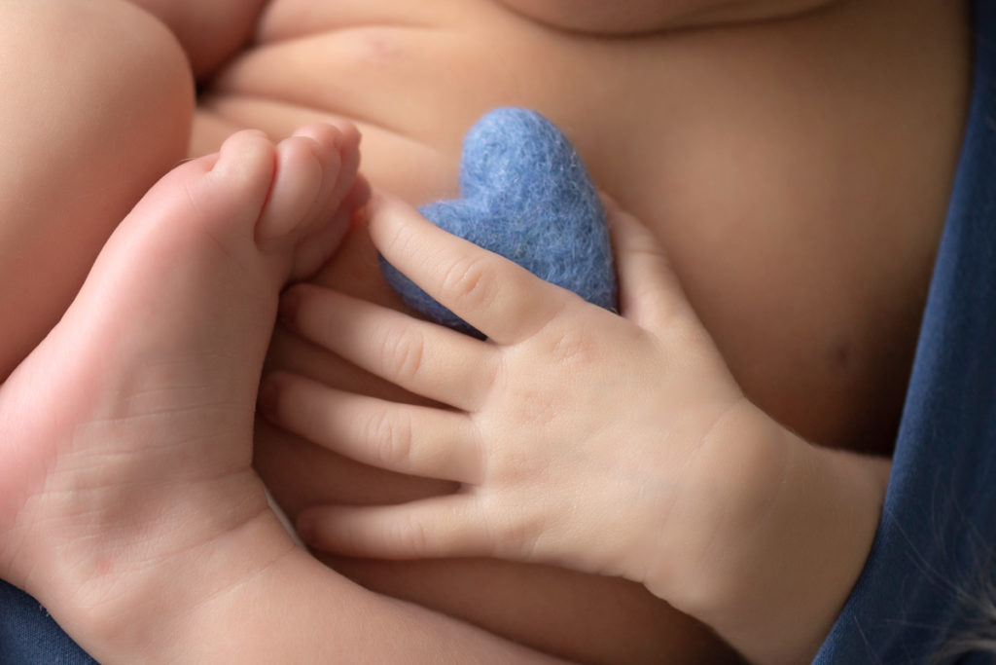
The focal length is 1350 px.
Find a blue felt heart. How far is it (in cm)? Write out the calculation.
Location: (523, 211)
Endpoints: (465, 137), (607, 307)
Size in the image = √((607 - 465)² + (307 - 137)²) = 222 px
Physical size ≈ 2.8 cm
Distance from the camera = focal length · physical size / size in the image = 1350 · 2.8 / 222 = 17.0 cm
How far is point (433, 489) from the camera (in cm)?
17.4
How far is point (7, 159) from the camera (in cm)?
15.5
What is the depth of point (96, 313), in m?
0.153
